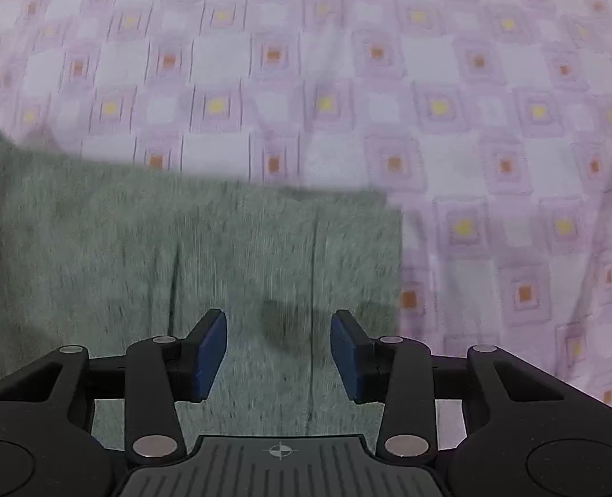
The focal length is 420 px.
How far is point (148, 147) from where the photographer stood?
0.281 m

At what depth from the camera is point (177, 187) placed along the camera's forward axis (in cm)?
26.8

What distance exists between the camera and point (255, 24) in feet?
0.981

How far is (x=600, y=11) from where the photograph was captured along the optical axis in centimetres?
32.7

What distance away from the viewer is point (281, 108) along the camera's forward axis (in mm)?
284

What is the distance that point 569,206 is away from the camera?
28.3 cm

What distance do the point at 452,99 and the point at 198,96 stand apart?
0.192m

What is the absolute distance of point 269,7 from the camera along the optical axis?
0.992 ft

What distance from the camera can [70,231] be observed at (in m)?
0.257

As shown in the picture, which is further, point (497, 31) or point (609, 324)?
point (497, 31)

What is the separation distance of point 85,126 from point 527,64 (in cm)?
36.9

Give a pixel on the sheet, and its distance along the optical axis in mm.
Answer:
(454, 42), 311 mm

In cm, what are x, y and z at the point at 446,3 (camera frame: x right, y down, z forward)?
(12.9, -21.5, 31.9)

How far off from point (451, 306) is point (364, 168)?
0.109 metres

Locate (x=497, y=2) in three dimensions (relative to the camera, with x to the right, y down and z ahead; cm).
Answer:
(18.5, -22.7, 32.2)

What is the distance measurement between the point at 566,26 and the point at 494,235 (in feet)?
0.804

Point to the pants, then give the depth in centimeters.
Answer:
[168, 242], 25.6 centimeters
